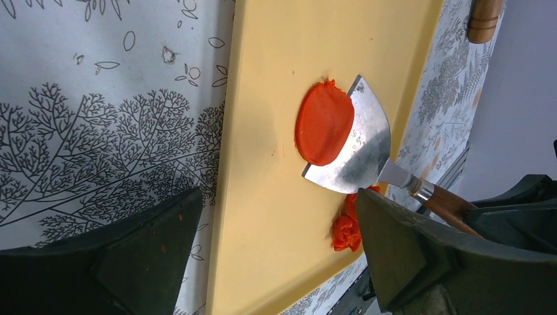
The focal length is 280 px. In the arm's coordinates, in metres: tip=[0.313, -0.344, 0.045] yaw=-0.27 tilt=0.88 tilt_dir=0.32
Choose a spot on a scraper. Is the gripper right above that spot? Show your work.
Scraper: at (362, 167)
Going straight down, the gripper lands at: (241, 177)
Offset right in the image ≈ 0.119 m
Offset up in the image ≈ -0.027 m, after correcting for the viewing angle (in raw pixels, the point is above the landing spot)
Image right, in the arm's axes = (cos(yaw), sin(yaw)) = (cos(-0.27), sin(-0.27)) = (0.964, -0.267)
Image up, in the arm's axes = (-sin(yaw), cos(yaw)) = (0.267, 0.964)
Move = offset right · image right + offset up · image up = 0.119 · (0.964, -0.267) + (-0.027) · (0.267, 0.964) = (0.108, -0.058) m
Target = tip + move = (0.313, -0.344) + (0.108, -0.058) = (0.421, -0.402) m
Length of the move = √(0.108² + (-0.058)²) = 0.123 m
Lined up (within 0.02 m)? 0.123 ≥ 0.02, so no
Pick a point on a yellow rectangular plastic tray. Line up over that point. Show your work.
Yellow rectangular plastic tray: at (306, 41)
Going straight down, the gripper lands at: (241, 177)
Offset right in the image ≈ 0.052 m
Offset up in the image ≈ 0.075 m
Image right, in the arm's axes = (cos(yaw), sin(yaw)) = (cos(-0.27), sin(-0.27)) = (0.964, -0.267)
Image up, in the arm's axes = (-sin(yaw), cos(yaw)) = (0.267, 0.964)
Move = offset right · image right + offset up · image up = 0.052 · (0.964, -0.267) + 0.075 · (0.267, 0.964) = (0.070, 0.058) m
Target = tip + move = (0.313, -0.344) + (0.070, 0.058) = (0.383, -0.286) m
Length of the move = √(0.070² + 0.058²) = 0.091 m
Lined up to begin with (within 0.02 m)? 0.091 ≥ 0.02, so no
